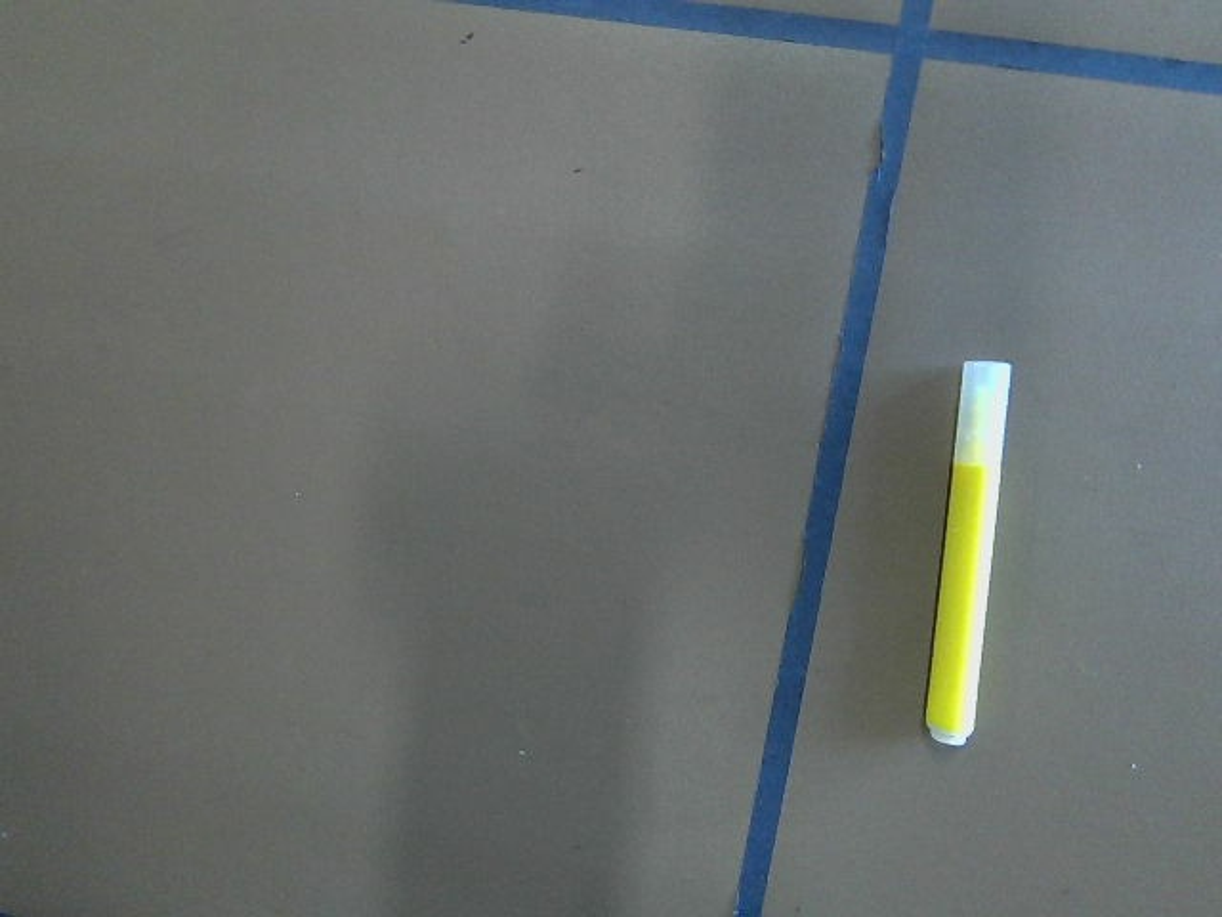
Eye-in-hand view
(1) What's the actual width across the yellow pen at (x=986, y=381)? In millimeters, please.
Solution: 16 mm.
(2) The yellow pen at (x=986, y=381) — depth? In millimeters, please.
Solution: 301 mm.
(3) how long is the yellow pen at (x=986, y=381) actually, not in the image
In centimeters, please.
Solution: 13.3 cm.
